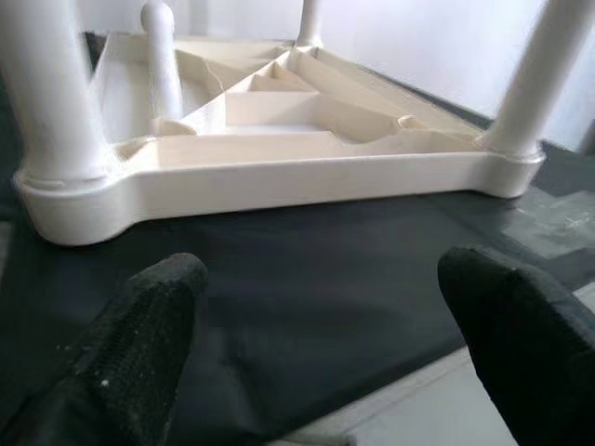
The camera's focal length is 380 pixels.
Seen from the camera, the surface at (153, 389) lies at a depth of 6.7 cm.
The surface at (559, 349) and the surface at (161, 173) are 20.9 cm apart.
The vector from the surface at (153, 389) to the surface at (542, 83) has a length of 33.3 cm.
The actual distance between the surface at (185, 314) and the surface at (482, 189) is close to 31.5 cm.
